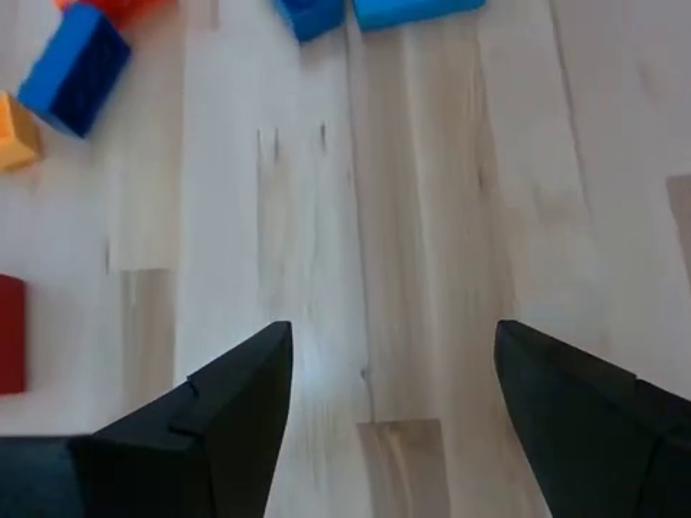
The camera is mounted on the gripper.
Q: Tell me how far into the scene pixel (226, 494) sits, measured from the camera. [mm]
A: Somewhere near 67 mm.
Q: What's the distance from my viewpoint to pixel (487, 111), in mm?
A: About 260 mm.
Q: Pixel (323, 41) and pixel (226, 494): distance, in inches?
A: Roughly 10.5 in.
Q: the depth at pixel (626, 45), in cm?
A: Roughly 26.6 cm.
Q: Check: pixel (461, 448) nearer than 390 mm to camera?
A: Yes.
